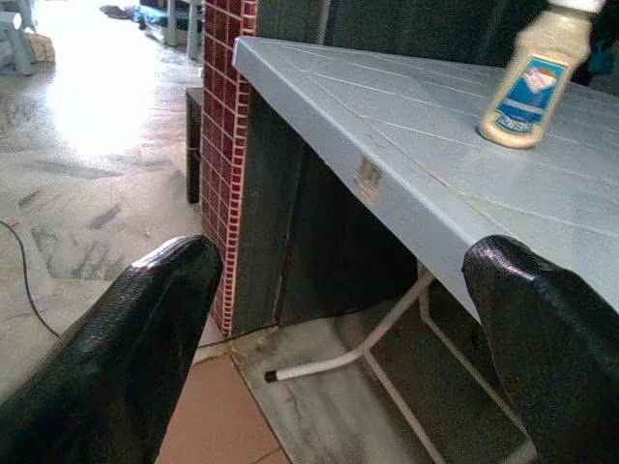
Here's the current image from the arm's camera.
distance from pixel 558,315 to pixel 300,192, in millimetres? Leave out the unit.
738
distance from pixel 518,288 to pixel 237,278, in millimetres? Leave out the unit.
831
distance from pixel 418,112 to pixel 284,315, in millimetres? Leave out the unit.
704
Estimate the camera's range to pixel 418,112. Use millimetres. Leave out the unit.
426
